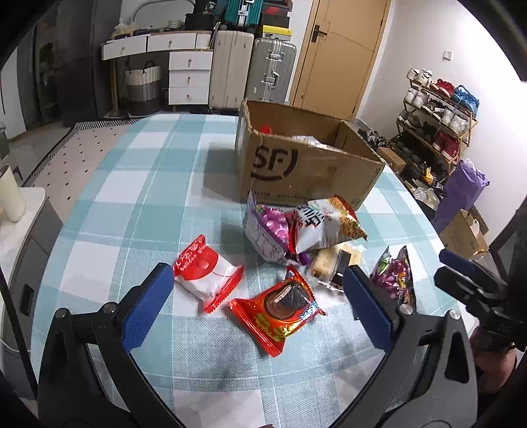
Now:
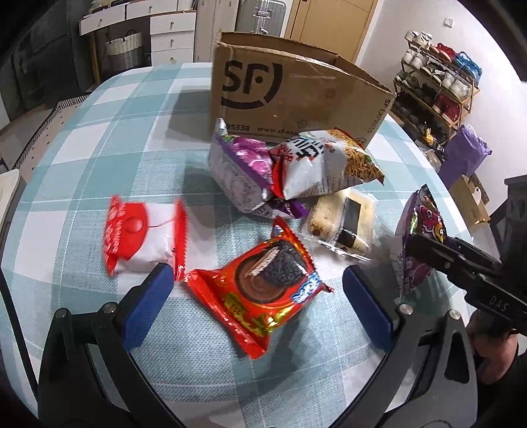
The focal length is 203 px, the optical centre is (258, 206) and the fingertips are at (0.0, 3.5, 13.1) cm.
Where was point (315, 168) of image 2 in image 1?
[317, 232]
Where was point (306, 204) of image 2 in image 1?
[310, 254]
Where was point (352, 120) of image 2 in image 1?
[349, 186]
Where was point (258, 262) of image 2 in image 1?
[278, 294]
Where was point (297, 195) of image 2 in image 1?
[304, 250]
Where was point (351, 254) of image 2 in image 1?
[341, 290]
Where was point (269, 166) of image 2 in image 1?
[287, 232]
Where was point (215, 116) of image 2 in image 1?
[246, 186]
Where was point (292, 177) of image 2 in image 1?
[302, 238]
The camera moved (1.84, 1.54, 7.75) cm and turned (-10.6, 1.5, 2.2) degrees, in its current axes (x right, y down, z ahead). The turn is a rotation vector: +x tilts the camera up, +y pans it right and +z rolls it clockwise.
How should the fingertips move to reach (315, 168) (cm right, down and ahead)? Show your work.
Same point in image 1: (317, 232)
Lens distortion: too large to triangulate
Depth ≈ 15.9 cm
Right of the camera ≈ 4.6 cm
Down from the camera ≈ -3.1 cm
From the fingertips = (right, down, depth) - fingertips = (4.6, -3.1, 15.9) - (0.0, 3.5, 13.1) = (4.6, -6.6, 2.8) cm
Between the fingers? no
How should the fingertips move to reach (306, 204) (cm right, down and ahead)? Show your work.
Same point in image 1: (310, 254)
Lens distortion: too large to triangulate
Depth ≈ 19.8 cm
Right of the camera = (x - centre x) × depth / focal length = (306 - 258) × 19.8 / 203 = 4.7 cm
Down from the camera = (y - centre y) × depth / focal length = (204 - 206) × 19.8 / 203 = -0.2 cm
From the fingertips = (right, down, depth) - fingertips = (4.7, -0.2, 19.8) - (0.0, 3.5, 13.1) = (4.7, -3.7, 6.7) cm
Between the fingers? no
